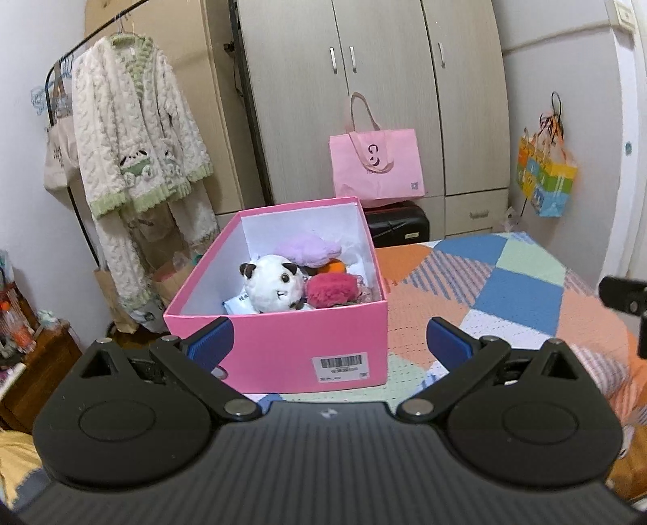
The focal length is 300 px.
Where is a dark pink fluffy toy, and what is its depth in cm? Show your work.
Pixel: (329, 289)
Edges: (305, 293), (359, 285)
Apparent size = sqrt((359 - 305)^2 + (293 - 285)^2) = 55 px
Physical size ≈ 6.3 cm
Depth = focal length * physical size / apparent size = 300 * 6.3 / 55 = 34.4 cm
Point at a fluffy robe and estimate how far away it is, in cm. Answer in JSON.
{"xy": [129, 133], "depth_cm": 76.3}
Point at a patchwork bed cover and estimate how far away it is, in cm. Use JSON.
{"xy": [505, 282], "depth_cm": 39.3}
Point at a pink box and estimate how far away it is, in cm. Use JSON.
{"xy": [282, 335], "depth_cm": 24.5}
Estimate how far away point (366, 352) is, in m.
0.255
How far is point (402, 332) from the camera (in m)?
0.348
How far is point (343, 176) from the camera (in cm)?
103.4
